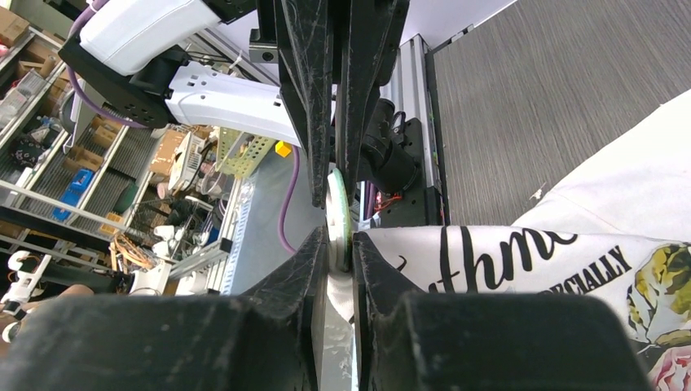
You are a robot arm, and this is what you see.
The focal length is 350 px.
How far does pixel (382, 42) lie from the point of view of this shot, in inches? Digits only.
5
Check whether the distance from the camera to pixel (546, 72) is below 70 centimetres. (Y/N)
Y
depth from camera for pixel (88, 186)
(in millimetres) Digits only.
3045
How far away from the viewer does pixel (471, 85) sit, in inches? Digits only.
20
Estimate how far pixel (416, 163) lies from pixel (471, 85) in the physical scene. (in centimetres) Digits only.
14
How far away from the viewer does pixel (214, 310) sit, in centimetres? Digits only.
3
